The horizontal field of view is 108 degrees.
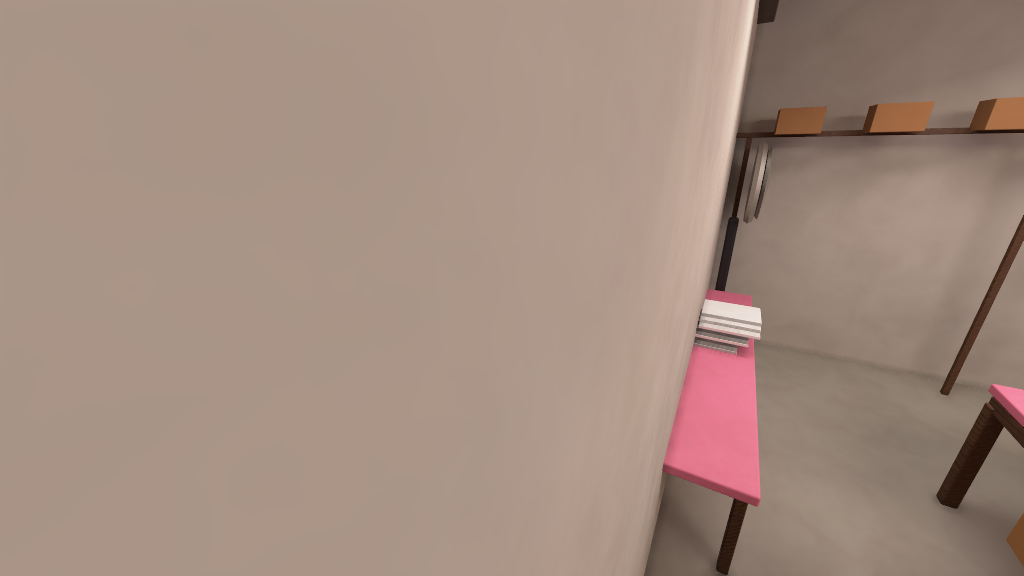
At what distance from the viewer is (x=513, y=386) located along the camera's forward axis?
16.4 cm

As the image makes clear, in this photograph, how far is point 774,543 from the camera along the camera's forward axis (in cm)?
192.6

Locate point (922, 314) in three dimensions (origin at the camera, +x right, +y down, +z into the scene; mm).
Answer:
(3417, 221, 3125)

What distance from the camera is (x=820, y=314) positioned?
137.03 inches

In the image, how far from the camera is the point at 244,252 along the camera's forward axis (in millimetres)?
63

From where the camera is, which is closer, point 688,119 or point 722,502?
point 688,119

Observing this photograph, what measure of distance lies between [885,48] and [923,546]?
325.6cm

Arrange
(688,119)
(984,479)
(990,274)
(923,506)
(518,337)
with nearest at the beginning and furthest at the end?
(518,337), (688,119), (923,506), (984,479), (990,274)

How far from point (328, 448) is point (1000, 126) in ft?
12.890

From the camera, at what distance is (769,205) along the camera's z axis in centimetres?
341.1

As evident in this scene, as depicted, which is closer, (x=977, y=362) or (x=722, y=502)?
(x=722, y=502)

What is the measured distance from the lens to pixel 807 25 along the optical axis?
292.4cm

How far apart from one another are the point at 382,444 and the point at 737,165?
4.109 metres

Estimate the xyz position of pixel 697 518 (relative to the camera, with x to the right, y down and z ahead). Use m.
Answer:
(1.018, 1.264, 2.059)

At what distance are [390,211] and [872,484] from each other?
3.293 m

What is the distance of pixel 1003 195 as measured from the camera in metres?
2.701

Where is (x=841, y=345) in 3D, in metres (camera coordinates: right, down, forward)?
(3.051, 0.532, 3.475)

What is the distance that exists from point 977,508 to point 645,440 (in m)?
2.857

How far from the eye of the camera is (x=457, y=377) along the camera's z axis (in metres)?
0.125

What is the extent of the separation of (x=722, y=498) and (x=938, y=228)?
2.790 meters

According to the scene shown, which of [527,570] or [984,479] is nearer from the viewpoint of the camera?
[527,570]

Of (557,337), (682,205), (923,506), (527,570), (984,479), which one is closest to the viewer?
(557,337)

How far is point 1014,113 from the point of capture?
2.278m
